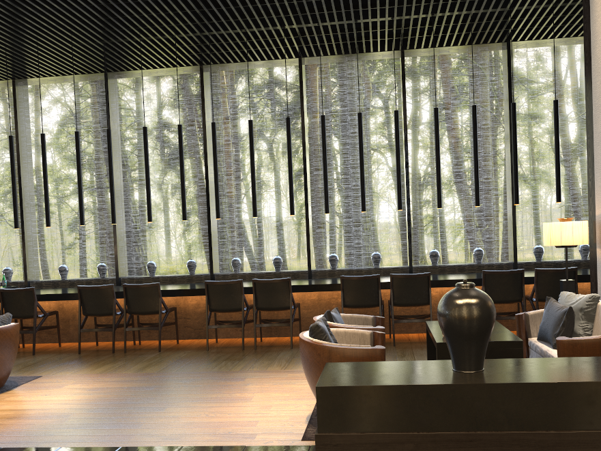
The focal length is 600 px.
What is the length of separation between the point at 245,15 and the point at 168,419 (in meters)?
5.15

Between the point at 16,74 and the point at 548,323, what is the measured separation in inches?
330

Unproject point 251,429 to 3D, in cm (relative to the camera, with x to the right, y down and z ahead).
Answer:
(-33, 138, 402)

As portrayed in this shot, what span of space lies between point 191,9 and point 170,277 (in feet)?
13.2

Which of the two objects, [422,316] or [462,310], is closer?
[462,310]

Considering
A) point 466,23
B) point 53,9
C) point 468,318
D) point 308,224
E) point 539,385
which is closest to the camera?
point 539,385

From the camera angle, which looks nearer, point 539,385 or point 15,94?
point 539,385

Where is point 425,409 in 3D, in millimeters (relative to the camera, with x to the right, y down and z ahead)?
(621, 913, 2941)

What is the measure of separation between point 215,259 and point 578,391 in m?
6.95

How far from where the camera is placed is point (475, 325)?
307cm

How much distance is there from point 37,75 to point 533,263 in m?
8.00

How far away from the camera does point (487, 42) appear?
28.4ft

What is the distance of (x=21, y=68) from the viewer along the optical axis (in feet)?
30.1

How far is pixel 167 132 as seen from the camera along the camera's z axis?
9390 millimetres

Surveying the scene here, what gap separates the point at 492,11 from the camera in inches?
300

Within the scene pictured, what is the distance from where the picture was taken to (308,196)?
9020 mm

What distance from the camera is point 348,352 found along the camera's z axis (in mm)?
3807

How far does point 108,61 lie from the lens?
8.99m

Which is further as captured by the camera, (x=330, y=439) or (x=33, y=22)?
(x=33, y=22)

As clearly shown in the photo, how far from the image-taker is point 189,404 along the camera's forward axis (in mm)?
4726

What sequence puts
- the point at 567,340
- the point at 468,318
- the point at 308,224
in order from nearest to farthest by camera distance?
the point at 468,318 < the point at 567,340 < the point at 308,224

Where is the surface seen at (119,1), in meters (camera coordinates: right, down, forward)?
(-1.96, -2.42, 6.78)

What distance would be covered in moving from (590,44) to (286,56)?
4.61 meters
